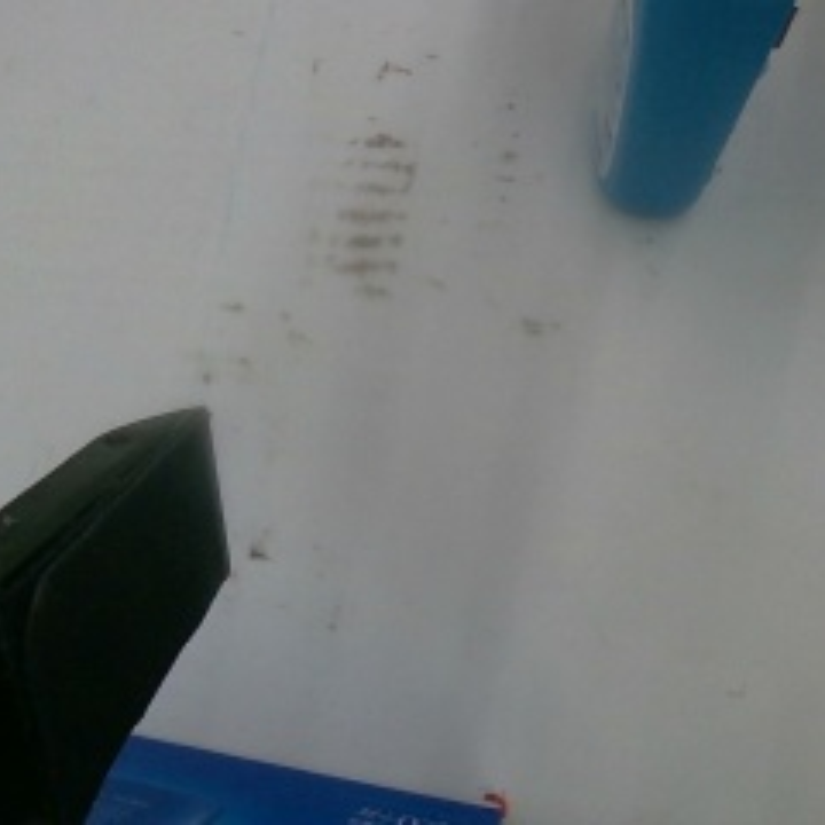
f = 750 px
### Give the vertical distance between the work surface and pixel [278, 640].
0.0 centimeters.

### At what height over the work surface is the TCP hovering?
18.8 centimeters.

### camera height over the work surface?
30.2 centimeters.

